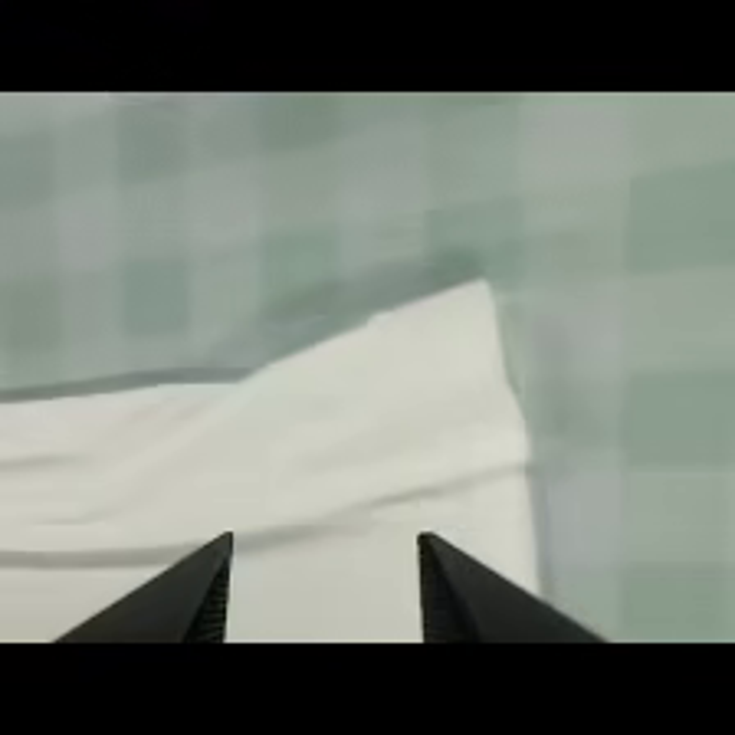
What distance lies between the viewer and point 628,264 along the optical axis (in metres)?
0.304

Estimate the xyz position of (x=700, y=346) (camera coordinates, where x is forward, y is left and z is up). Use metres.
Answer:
(0.298, -0.151, 0.025)

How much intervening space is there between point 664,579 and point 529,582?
0.054 meters

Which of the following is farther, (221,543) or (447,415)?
(447,415)

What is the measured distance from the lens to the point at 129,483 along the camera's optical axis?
0.407 m

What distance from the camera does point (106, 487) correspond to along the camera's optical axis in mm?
413

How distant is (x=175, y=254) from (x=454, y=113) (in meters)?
0.152

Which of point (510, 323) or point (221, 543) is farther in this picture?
point (510, 323)

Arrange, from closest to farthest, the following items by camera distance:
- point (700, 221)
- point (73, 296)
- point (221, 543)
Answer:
point (221, 543), point (700, 221), point (73, 296)

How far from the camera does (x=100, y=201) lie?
1.292ft

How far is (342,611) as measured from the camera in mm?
369

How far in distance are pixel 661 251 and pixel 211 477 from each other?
23.3 cm

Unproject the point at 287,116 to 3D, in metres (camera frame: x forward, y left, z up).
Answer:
(0.350, 0.015, 0.136)

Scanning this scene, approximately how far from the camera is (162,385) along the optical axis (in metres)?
0.393

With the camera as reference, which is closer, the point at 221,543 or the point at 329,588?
the point at 221,543

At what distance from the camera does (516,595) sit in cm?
15.3

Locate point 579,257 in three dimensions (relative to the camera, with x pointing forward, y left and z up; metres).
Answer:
(0.310, -0.107, 0.062)

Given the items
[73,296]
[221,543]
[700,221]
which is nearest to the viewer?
[221,543]

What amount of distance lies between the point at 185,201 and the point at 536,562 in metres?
0.240

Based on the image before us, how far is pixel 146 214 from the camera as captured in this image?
1.264 feet

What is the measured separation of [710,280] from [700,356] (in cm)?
2.9

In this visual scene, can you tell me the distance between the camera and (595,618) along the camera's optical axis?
1.067 feet

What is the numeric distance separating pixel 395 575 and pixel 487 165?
190 mm
